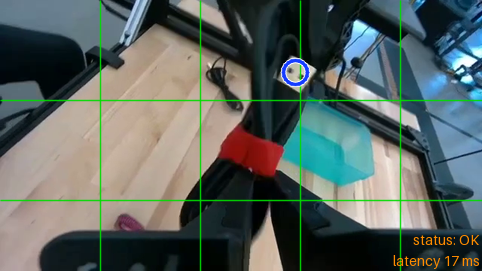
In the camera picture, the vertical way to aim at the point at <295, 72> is up.
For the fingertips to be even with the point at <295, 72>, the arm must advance 0.4 inches.
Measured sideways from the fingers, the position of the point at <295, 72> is 0.5 inches right.
